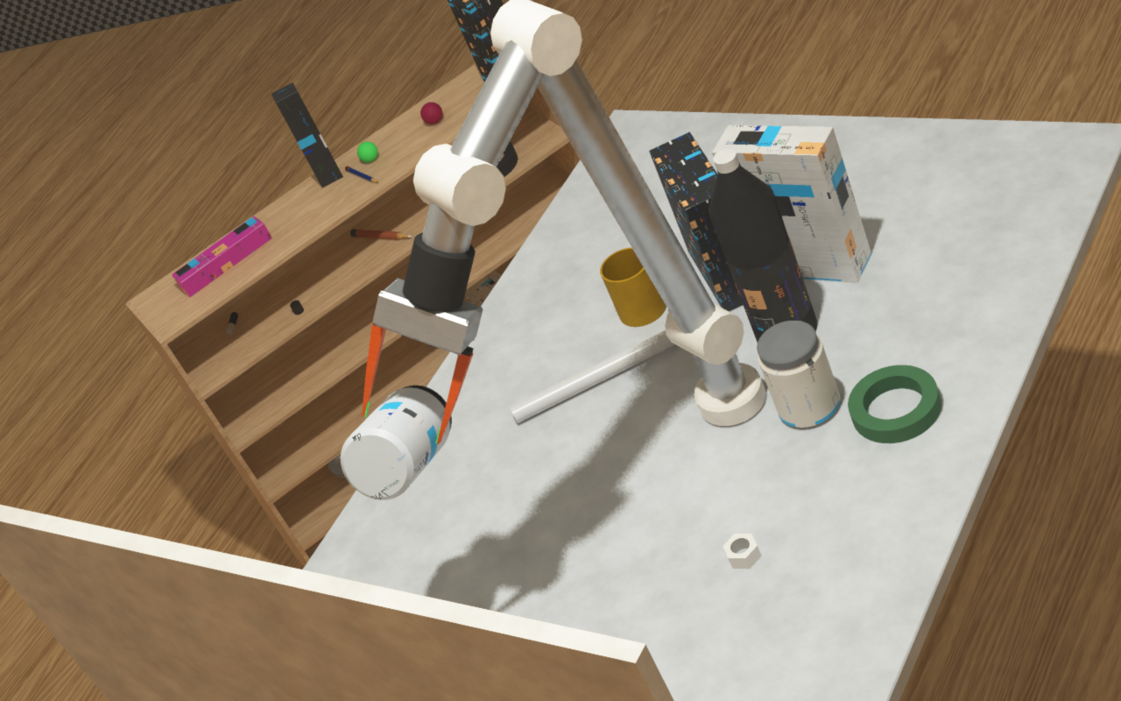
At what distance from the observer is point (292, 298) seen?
11.358ft

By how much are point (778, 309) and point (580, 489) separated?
35.7 cm

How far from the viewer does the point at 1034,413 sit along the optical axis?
341.9 centimetres

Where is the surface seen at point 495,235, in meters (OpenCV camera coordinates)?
(-0.132, -0.233, 3.642)

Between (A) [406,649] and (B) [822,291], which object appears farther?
(B) [822,291]

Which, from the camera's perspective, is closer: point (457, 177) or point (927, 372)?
point (457, 177)

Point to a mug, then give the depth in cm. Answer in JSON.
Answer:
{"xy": [631, 289], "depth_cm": 254.9}

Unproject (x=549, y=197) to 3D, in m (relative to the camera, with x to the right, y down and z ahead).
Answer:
(-0.022, -0.312, 3.672)

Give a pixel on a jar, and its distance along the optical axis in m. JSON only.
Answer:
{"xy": [395, 442], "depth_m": 1.999}

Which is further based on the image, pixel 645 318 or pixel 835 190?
pixel 645 318

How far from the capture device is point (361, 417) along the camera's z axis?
3.607 metres

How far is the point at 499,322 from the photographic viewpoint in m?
2.715

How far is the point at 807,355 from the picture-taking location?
2.260 metres

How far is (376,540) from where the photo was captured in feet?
8.078

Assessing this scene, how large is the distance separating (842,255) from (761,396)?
0.807ft

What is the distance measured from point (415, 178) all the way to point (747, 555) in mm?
626

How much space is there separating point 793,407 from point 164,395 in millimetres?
2465

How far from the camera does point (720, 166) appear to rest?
7.497 ft

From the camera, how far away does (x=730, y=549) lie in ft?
7.239
